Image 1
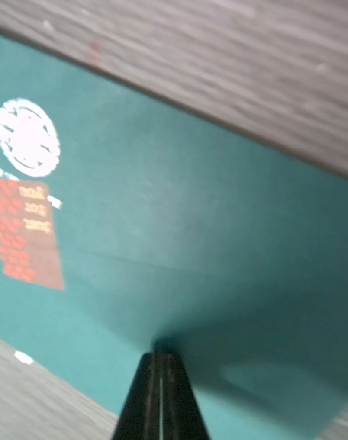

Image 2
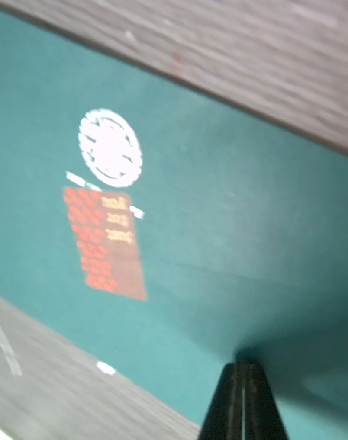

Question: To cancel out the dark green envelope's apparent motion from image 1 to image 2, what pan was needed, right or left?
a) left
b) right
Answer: b)

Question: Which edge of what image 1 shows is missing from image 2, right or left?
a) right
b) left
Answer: a)

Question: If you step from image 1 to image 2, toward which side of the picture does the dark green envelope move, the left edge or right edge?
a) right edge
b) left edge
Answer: a)

